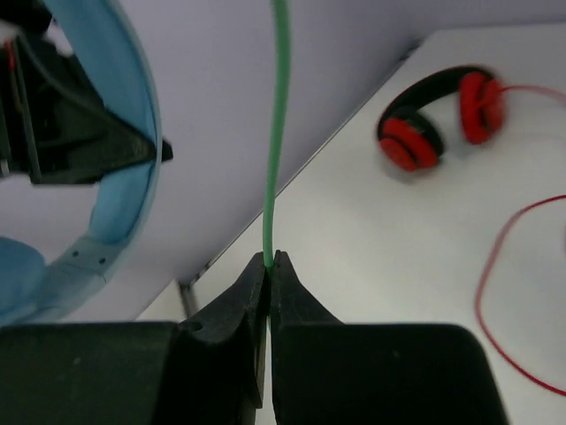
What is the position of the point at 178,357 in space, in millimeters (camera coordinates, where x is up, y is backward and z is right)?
(-14, -34, -10)

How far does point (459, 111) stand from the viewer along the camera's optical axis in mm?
398

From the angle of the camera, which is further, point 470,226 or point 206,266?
point 206,266

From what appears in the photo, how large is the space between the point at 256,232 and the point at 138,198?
0.448m

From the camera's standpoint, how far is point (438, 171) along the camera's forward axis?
46.1 centimetres

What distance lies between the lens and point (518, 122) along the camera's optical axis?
42.3 centimetres

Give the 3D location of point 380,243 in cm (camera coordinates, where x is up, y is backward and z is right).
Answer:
(-3.6, -45.6, 12.5)

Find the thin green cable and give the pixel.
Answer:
(276, 133)

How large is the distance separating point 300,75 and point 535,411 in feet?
1.996

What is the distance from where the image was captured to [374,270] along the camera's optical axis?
437mm

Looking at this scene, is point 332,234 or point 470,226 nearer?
point 470,226

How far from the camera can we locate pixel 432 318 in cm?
35.4

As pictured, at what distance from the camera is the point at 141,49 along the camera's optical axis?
0.200m

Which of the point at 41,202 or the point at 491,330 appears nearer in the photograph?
the point at 491,330

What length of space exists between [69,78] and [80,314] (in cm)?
60.1

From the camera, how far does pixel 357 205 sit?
20.76 inches

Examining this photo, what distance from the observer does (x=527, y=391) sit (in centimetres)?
27.2

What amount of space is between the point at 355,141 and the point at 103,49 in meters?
0.492
